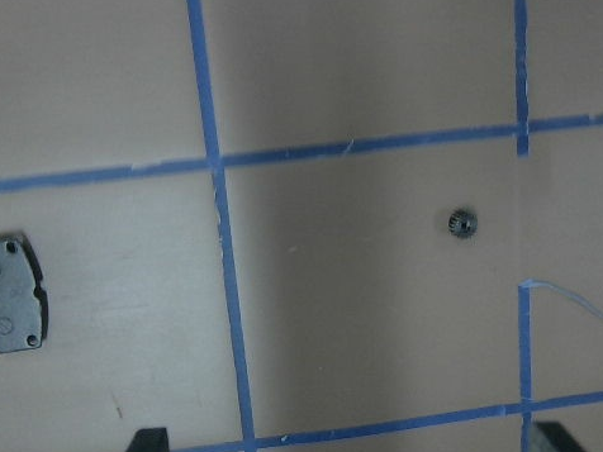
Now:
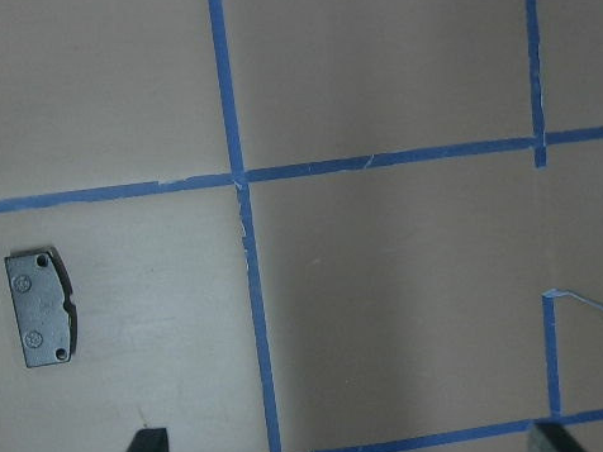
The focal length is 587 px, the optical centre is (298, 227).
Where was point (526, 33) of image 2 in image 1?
[512, 18]
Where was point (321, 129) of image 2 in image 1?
[299, 114]
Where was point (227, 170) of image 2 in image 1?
[202, 154]
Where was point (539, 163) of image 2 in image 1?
[520, 152]
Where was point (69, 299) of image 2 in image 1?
[39, 285]
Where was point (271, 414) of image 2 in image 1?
[246, 399]
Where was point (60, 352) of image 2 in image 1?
[31, 338]
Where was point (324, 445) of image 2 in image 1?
[298, 429]
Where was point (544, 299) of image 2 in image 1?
[520, 289]
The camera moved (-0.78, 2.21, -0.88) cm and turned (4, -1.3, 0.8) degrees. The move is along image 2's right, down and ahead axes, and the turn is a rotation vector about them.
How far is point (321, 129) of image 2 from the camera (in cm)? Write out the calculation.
In image 1: (299, 114)
Lens distortion: small
With the camera's turn undone = (299, 114) rotated by (-4, 1.3, -0.8) degrees = (311, 156)
Disparity in y = 156 − 129 = 27 px
Pixels from centre = 156 − 227 = -71 px
Depth = (focal length × move down − pixels from centre × move ahead) / disparity = (587 × 2.21 − (-71) × (-0.88)) / 27 = (1297.27 − 62.48) / 27 = 1234.79 / 27 = 45.7 cm
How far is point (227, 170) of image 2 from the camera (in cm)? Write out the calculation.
In image 1: (202, 154)
Lens distortion: small
With the camera's turn undone = (202, 154) rotated by (-4, 1.3, -0.8) degrees = (215, 197)
Disparity in y = 197 − 170 = 27 px
Pixels from centre = 197 − 227 = -30 px
Depth = (focal length × move down − pixels from centre × move ahead) / disparity = (587 × 2.21 − (-30) × (-0.88)) / 27 = (1297.27 − 26.4) / 27 = 1270.87 / 27 = 47.1 cm
